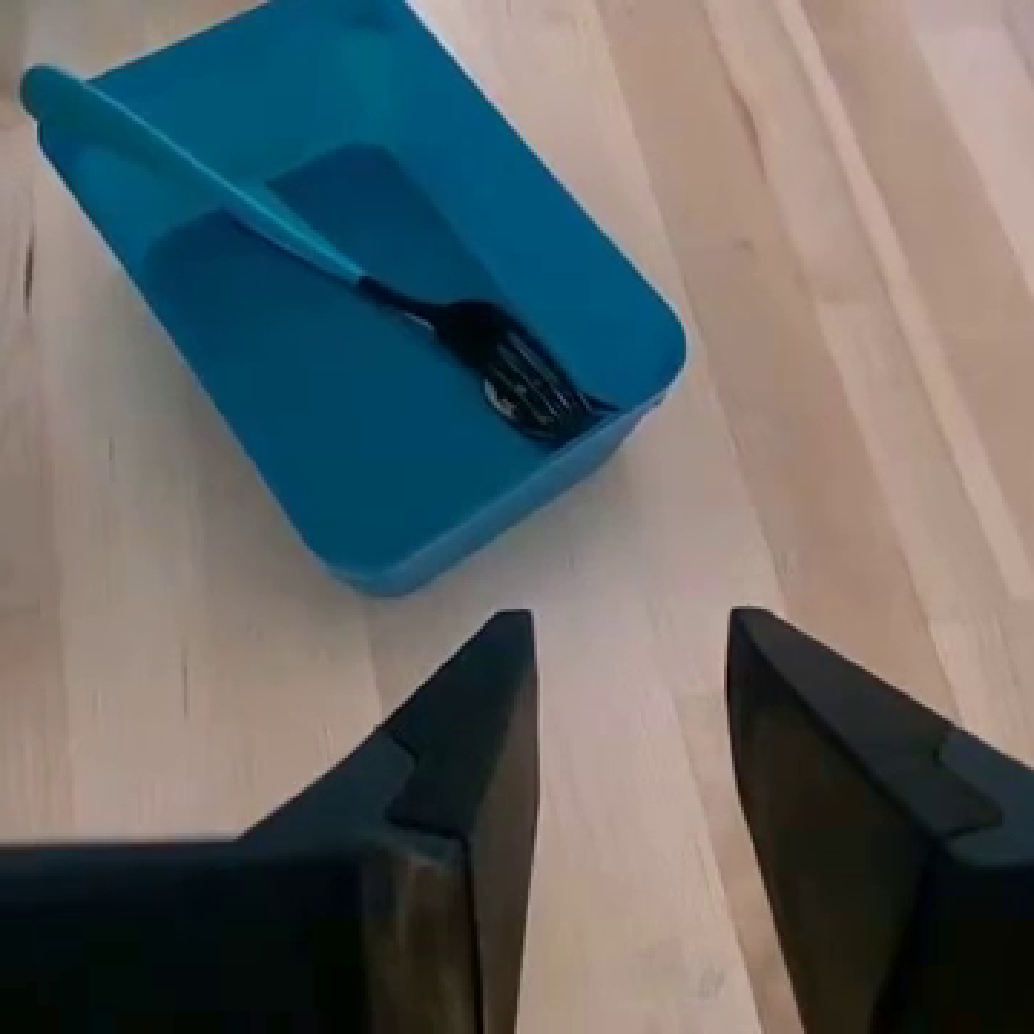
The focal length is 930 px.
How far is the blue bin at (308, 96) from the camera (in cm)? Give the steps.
Actual size ~ 13.9 cm
Opposite edges: (196, 374), (530, 150)
Size in the image = sqrt((530 - 196)**2 + (374 - 150)**2) = 402 px
Depth = focal length * actual size / size in the image = 930 * 13.9 / 402 = 32.2 cm
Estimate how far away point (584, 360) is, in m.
0.324
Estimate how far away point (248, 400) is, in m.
0.326
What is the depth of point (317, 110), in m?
0.346
